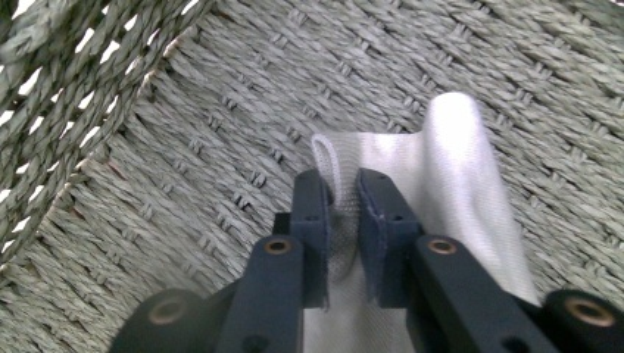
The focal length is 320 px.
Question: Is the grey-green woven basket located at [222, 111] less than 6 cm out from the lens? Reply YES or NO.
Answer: NO

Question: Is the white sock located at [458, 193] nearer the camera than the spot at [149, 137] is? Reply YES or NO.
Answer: YES

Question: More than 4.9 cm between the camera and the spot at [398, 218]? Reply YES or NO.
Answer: YES

